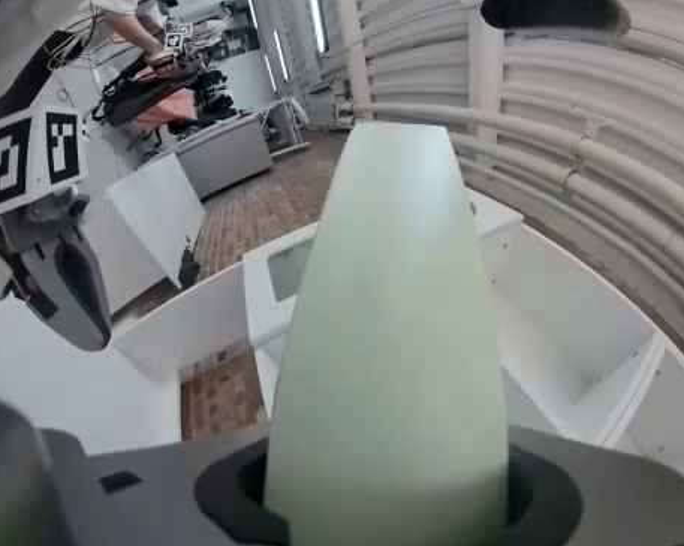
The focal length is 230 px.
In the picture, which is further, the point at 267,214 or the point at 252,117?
the point at 252,117

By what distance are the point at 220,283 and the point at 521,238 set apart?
790mm

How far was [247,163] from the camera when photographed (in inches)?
90.36

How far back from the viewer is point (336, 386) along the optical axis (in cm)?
5.7

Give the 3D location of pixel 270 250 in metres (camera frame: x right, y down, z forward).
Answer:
(-0.179, -0.058, 0.572)

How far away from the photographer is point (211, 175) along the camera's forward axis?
2202 millimetres

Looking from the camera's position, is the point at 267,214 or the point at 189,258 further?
the point at 267,214

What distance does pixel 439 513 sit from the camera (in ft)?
0.11

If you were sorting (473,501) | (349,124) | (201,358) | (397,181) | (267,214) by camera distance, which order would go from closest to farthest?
(473,501), (397,181), (201,358), (267,214), (349,124)

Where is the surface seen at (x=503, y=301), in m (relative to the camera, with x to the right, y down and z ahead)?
(0.475, 0.073, 0.562)

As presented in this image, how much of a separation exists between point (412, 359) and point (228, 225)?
1882 mm

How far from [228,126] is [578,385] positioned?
2.92m

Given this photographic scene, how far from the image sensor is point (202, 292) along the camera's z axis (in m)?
0.59

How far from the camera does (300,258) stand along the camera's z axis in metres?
0.52

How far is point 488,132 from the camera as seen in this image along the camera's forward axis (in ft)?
4.00

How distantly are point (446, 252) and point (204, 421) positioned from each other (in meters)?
0.87

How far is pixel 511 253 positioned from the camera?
0.51 meters

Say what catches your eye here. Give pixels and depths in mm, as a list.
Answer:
- board (385, 374): 57 mm
